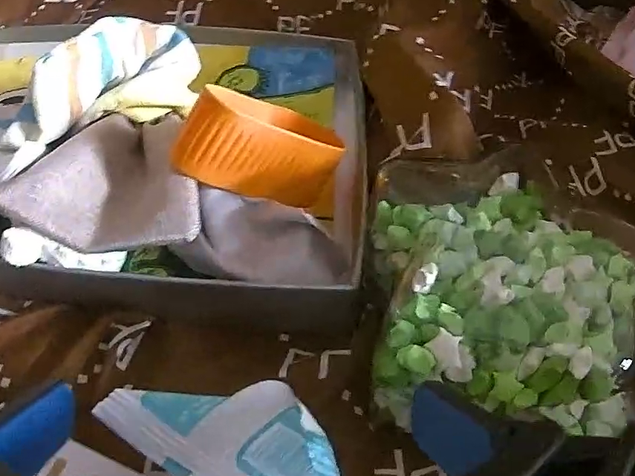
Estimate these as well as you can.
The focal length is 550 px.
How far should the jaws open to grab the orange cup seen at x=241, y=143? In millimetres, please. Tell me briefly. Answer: The real-world width of the orange cup seen at x=241, y=143 is close to 48 mm.
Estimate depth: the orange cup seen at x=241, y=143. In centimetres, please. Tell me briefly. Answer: The orange cup seen at x=241, y=143 has a depth from the camera of 25.8 cm.
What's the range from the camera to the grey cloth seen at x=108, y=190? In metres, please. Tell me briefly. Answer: The grey cloth seen at x=108, y=190 sits 0.280 m from the camera.
